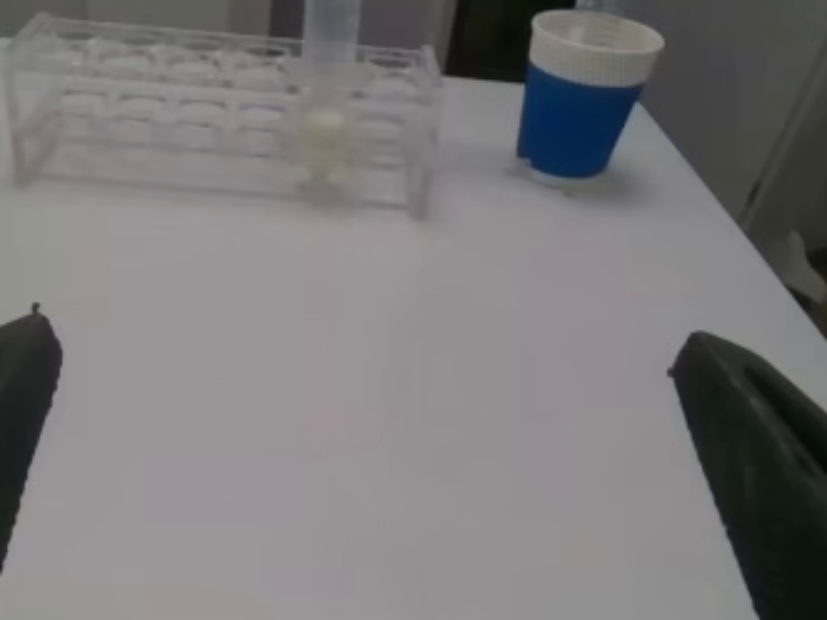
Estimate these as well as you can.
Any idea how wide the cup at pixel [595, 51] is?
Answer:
6.2 cm
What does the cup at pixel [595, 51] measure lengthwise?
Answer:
9.8 cm
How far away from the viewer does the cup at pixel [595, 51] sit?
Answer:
45.4 cm
